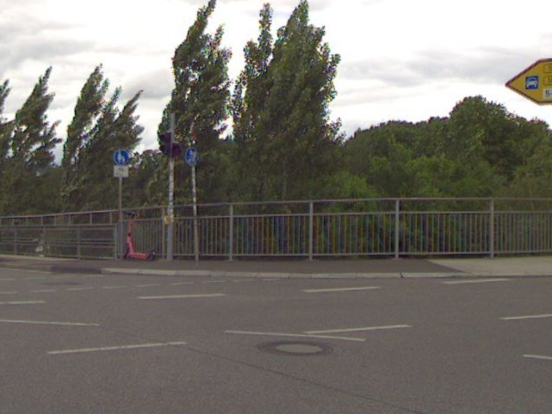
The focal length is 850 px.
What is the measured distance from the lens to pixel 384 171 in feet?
102

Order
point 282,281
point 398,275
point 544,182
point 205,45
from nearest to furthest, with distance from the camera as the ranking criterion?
1. point 282,281
2. point 398,275
3. point 205,45
4. point 544,182

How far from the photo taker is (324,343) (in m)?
8.70

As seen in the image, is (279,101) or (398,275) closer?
(398,275)

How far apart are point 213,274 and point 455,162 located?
716 inches

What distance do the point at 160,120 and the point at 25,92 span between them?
12267mm

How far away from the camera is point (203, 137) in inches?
993

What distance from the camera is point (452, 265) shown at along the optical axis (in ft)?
57.0

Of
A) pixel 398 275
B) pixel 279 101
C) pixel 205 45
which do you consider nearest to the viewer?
pixel 398 275

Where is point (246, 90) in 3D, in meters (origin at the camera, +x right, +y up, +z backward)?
(-0.76, 2.80, -21.29)

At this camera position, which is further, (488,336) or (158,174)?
(158,174)

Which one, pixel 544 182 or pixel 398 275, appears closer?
pixel 398 275

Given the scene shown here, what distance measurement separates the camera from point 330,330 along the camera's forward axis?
952cm

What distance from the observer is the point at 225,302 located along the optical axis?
11.9 m

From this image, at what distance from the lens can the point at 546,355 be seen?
8486mm

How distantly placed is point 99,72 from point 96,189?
4.11 meters

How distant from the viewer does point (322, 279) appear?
1531 cm

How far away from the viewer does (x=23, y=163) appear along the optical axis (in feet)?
111

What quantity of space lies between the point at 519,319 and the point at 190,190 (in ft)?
36.7

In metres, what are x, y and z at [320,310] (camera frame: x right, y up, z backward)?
(0.53, -1.28, -11.29)

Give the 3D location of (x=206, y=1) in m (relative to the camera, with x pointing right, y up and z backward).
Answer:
(-2.07, 5.88, -25.05)

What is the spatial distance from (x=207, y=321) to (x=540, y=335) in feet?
11.7

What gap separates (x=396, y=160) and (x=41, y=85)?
15.0 metres
